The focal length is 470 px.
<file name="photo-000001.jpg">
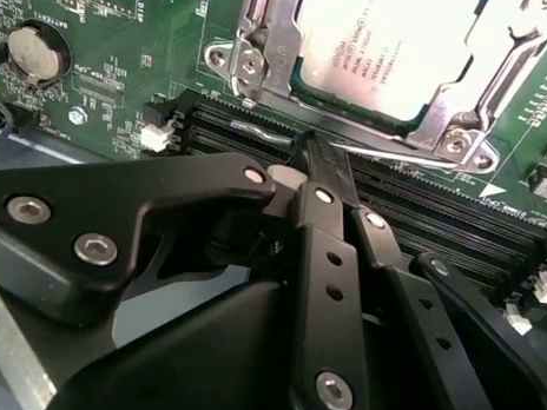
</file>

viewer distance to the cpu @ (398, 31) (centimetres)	13
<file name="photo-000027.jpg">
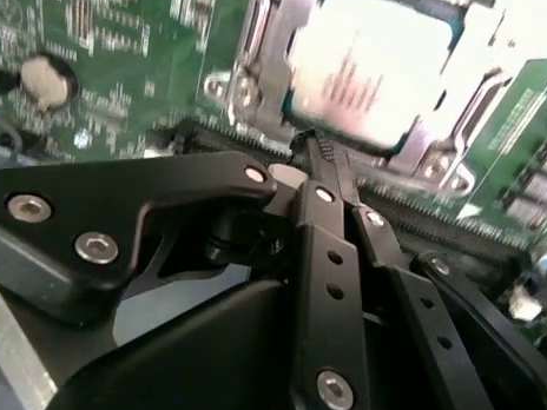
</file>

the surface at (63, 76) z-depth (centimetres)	18
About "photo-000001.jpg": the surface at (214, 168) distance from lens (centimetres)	11
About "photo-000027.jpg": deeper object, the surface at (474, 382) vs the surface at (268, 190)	surface at (268, 190)
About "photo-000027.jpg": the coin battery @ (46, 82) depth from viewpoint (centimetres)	18
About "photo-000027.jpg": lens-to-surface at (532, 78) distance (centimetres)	14
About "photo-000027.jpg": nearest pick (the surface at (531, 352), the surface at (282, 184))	surface at (531, 352)
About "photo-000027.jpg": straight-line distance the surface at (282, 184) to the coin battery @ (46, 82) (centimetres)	11
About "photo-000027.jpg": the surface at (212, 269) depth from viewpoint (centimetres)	11
